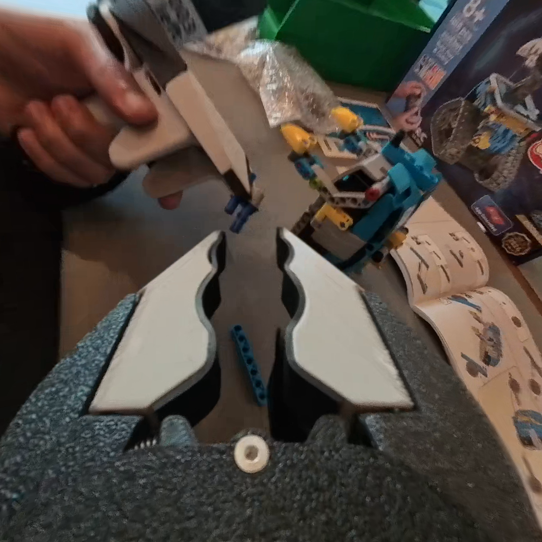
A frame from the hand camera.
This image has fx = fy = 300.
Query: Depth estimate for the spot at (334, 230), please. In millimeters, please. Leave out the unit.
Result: 214
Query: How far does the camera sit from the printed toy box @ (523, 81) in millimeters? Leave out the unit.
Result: 351
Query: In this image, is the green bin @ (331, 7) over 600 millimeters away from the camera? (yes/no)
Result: No.
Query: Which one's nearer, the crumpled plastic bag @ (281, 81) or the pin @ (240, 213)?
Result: pin
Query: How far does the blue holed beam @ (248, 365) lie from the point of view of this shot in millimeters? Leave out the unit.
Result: 204
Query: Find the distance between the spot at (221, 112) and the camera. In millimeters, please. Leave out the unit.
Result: 337
